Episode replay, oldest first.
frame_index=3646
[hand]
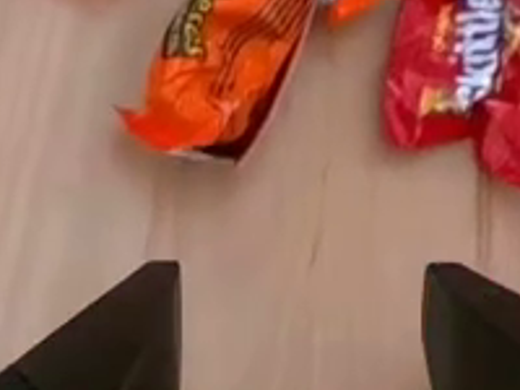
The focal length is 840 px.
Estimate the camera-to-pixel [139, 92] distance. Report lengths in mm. 229 millimetres
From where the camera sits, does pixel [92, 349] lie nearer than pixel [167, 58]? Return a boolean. True
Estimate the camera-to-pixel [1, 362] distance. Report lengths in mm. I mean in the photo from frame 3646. 200 millimetres
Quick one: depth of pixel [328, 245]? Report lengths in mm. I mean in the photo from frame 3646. 231 millimetres
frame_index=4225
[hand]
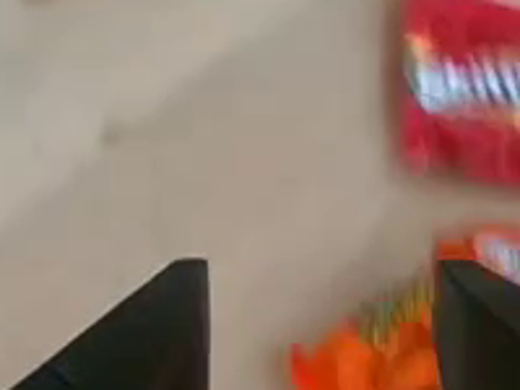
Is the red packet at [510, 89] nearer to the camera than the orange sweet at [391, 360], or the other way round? The orange sweet
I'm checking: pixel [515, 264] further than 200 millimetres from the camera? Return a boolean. True
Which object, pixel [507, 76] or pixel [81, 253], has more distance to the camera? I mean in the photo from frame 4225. Pixel [507, 76]
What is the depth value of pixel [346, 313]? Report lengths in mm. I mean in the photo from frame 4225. 262 millimetres
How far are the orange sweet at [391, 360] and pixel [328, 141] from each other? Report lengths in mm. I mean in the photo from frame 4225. 74 millimetres
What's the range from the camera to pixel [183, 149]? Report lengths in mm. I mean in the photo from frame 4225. 258 millimetres
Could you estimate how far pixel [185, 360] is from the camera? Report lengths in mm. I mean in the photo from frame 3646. 212 millimetres
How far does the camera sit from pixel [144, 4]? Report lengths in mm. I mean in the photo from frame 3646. 237 millimetres
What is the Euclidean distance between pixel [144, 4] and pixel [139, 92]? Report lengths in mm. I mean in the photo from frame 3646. 28 millimetres
